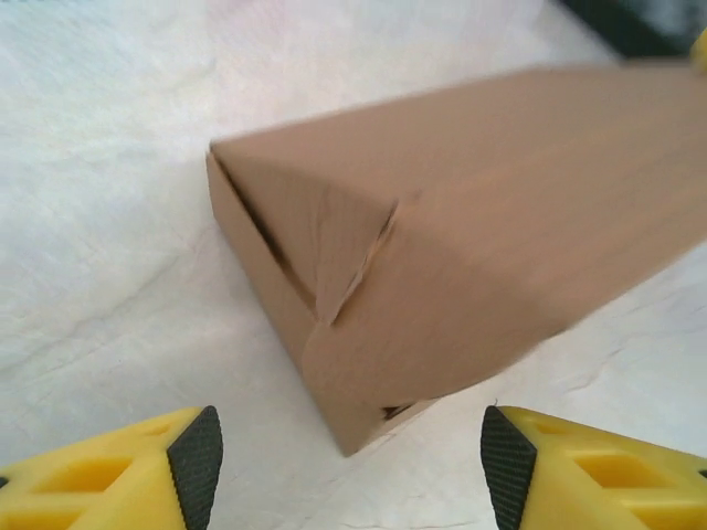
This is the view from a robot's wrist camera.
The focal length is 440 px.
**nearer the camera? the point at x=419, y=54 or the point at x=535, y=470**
the point at x=535, y=470

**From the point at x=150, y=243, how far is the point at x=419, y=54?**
approx. 32.1 centimetres

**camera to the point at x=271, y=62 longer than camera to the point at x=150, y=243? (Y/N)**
Y

